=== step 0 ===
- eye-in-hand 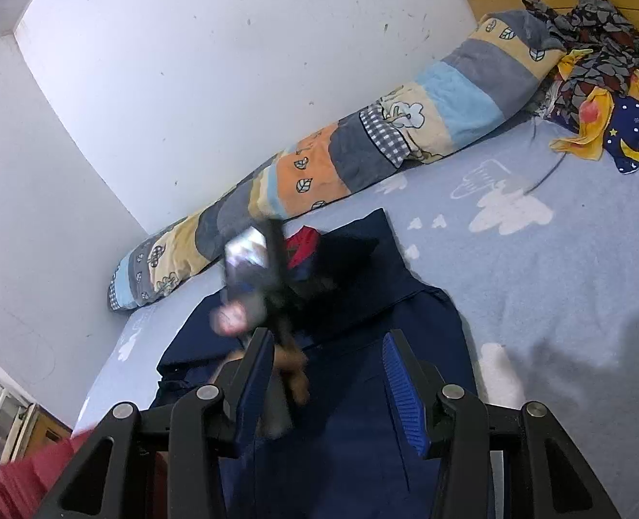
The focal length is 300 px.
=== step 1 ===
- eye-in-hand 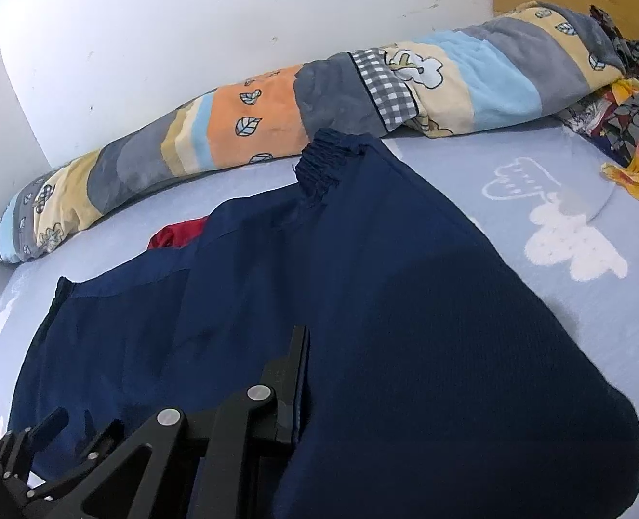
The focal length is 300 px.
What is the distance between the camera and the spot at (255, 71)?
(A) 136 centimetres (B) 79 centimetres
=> B
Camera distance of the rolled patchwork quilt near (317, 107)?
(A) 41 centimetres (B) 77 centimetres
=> A
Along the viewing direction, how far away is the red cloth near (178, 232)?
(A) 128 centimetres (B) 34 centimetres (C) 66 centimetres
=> B
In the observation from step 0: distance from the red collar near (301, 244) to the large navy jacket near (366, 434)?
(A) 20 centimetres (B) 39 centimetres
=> B
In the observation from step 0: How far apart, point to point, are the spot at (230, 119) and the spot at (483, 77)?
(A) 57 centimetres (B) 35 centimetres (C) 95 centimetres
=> C
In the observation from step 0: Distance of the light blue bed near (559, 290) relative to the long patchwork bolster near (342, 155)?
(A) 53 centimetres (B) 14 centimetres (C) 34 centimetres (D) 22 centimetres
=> A
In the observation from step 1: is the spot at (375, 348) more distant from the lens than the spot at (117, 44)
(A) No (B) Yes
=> A
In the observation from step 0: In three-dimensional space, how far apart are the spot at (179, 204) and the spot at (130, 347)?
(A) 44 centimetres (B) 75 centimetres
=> B
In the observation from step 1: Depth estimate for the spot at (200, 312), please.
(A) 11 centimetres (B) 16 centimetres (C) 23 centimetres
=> C
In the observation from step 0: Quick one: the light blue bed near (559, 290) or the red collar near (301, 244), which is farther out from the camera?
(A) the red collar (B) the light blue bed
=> A
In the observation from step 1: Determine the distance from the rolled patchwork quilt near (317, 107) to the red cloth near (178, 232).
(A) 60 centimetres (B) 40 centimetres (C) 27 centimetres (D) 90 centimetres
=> C
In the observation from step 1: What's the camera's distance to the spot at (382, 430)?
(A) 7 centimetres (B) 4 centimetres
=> A
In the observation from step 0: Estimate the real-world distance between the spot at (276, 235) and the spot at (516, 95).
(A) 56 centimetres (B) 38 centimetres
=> A
